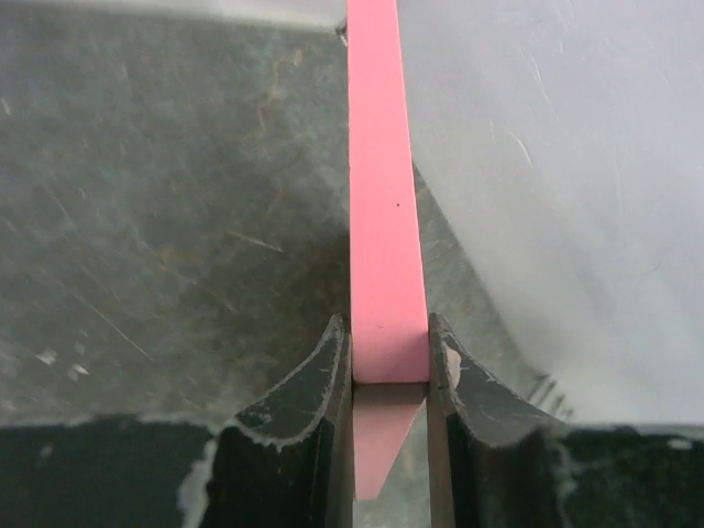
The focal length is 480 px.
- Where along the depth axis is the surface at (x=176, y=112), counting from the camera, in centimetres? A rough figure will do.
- The camera is 58 centimetres from the surface at (x=176, y=112).
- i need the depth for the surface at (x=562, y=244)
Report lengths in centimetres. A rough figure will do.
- The depth is 73 centimetres.
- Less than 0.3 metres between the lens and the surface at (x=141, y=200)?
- No
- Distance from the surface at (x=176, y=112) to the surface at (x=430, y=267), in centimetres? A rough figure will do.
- It's about 41 centimetres.
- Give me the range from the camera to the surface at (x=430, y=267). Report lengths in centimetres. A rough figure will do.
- Looks like 74 centimetres.
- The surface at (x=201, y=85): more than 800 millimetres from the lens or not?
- No
